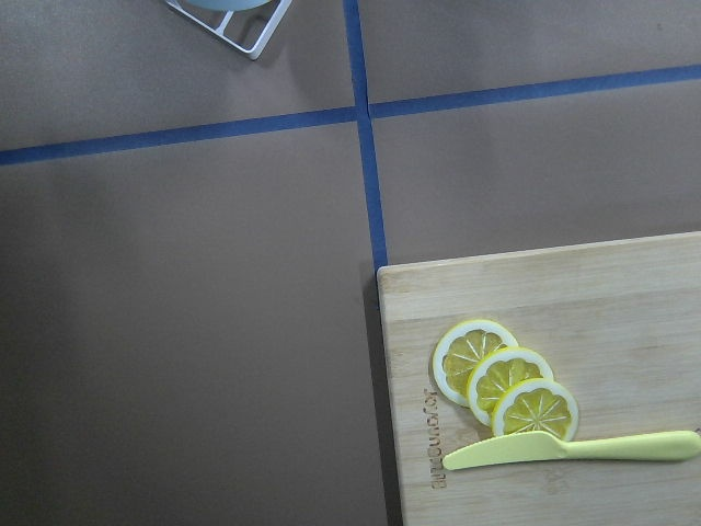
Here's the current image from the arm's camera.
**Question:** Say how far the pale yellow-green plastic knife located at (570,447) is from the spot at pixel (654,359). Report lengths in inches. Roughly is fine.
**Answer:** 3

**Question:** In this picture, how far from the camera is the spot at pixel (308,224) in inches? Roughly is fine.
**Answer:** 14

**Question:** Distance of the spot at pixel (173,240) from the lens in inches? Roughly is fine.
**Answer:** 14

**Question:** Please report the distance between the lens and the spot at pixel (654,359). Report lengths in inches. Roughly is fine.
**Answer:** 14

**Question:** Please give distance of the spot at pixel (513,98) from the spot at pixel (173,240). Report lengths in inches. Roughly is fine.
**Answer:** 10

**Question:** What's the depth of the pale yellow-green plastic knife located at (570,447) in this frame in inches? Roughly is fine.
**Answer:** 14

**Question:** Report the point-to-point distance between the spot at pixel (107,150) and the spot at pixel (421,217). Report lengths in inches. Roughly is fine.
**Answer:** 9

